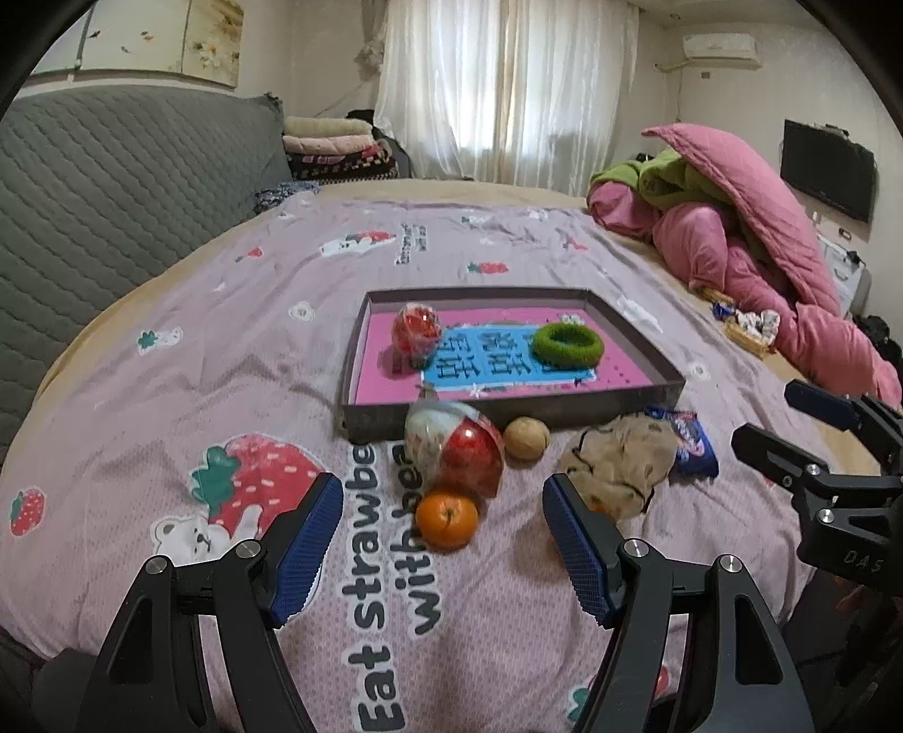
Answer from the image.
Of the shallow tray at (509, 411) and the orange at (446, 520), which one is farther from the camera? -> shallow tray
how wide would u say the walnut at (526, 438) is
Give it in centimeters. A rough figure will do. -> 3
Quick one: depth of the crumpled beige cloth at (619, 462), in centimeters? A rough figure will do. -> 17
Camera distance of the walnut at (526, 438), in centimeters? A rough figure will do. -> 24
